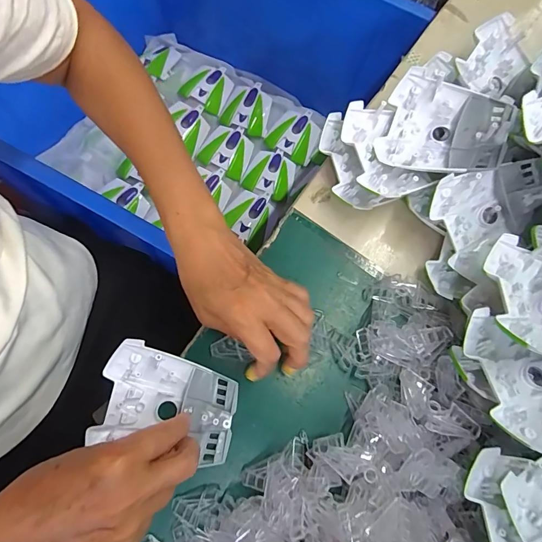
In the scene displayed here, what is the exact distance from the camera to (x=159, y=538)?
295 millimetres

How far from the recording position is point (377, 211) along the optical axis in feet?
1.256

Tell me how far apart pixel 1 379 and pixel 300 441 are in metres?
0.278

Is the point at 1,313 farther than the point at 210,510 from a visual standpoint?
Yes

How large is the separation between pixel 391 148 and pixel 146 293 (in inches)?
16.62

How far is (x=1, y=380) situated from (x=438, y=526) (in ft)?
1.267

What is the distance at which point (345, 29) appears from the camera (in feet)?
1.903

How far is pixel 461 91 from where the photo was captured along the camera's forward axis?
0.351 meters

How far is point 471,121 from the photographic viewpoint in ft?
1.129

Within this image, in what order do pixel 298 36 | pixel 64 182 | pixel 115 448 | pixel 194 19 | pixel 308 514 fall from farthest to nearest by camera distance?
pixel 194 19 > pixel 298 36 > pixel 64 182 > pixel 308 514 > pixel 115 448

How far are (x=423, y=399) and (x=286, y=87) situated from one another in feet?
2.151

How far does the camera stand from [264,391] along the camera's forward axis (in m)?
0.338

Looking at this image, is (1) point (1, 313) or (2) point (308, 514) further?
(1) point (1, 313)

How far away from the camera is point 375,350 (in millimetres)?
331

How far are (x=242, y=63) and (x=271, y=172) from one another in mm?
246

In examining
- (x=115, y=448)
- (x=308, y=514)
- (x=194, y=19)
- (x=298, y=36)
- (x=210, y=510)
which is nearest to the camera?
(x=115, y=448)

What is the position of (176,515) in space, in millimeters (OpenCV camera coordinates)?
(-75, 196, 297)

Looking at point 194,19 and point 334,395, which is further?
point 194,19

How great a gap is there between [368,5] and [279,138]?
25.5 cm

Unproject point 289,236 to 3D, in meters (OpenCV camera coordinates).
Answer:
(0.019, -0.035, 0.373)

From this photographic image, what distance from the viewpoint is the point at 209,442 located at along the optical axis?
0.311 meters

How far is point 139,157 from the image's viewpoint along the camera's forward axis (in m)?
0.305

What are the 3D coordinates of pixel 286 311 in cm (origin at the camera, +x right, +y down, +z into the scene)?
(1.2, 3.2, 29.3)
